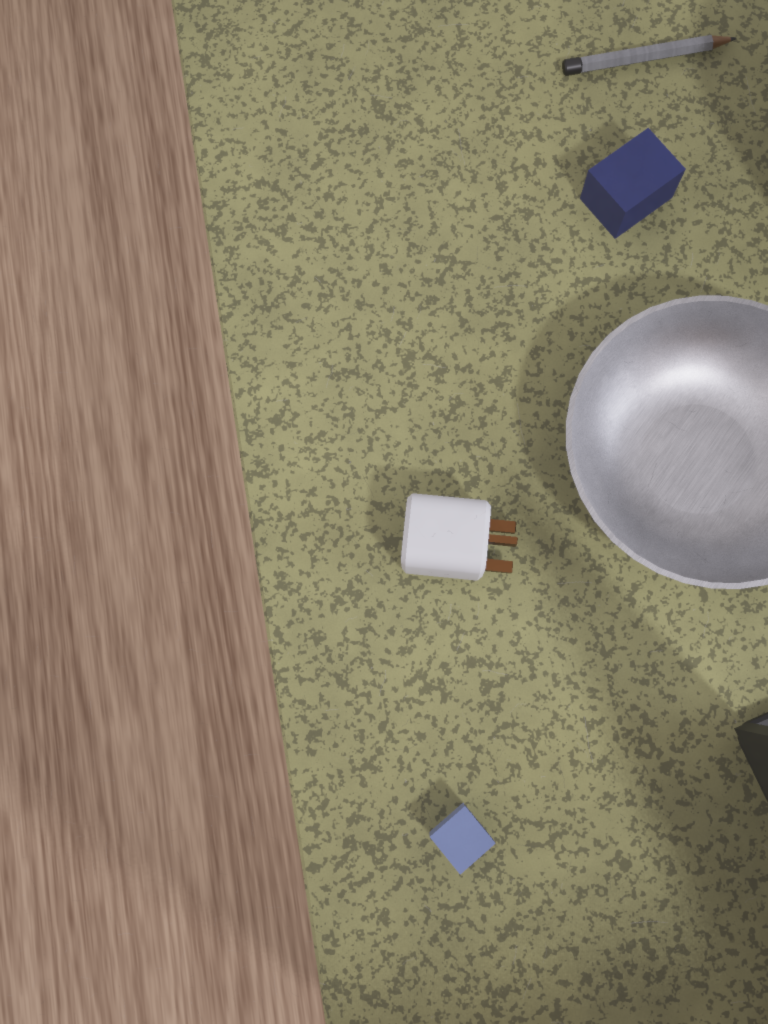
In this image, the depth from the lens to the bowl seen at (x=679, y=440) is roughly 56.1 centimetres.
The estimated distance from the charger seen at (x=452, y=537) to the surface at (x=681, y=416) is 15.6 centimetres.
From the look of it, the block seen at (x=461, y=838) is 50.3 centimetres from the camera.
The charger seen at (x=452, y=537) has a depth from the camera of 51.6 centimetres.
